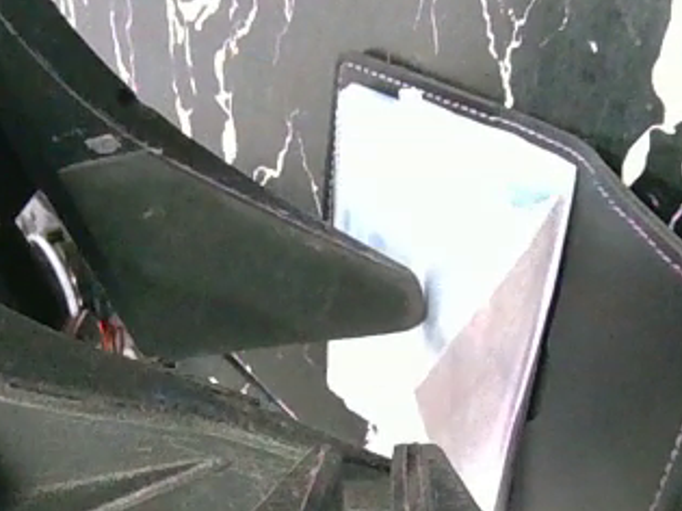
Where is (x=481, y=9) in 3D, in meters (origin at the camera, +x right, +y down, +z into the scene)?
(0.033, -0.056, 0.202)

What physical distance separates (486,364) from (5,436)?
10.7 cm

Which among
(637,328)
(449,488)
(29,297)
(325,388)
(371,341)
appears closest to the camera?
(449,488)

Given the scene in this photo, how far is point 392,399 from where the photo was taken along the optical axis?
23.8 cm

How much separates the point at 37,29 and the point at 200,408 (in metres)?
0.091

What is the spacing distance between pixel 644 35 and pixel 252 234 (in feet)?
0.300

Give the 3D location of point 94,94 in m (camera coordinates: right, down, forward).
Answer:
(-0.051, -0.033, 0.187)

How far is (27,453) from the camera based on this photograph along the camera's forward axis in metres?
0.148

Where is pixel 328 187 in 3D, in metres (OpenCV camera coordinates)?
(-0.003, -0.020, 0.261)

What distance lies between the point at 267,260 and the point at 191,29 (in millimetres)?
146

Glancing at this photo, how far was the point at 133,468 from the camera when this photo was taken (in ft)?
0.487

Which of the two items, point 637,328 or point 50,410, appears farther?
point 637,328

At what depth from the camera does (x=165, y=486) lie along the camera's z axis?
0.482 ft

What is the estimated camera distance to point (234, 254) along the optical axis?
0.197 m

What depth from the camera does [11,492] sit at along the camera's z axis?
0.505 feet

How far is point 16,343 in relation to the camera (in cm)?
13.4

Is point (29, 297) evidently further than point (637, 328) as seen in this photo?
Yes

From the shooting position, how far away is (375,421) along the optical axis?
0.254 m

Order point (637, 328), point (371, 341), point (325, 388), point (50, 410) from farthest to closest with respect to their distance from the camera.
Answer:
point (325, 388)
point (371, 341)
point (637, 328)
point (50, 410)

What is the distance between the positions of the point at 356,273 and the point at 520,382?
0.163ft

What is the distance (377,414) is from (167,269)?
83mm

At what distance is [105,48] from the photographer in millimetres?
377
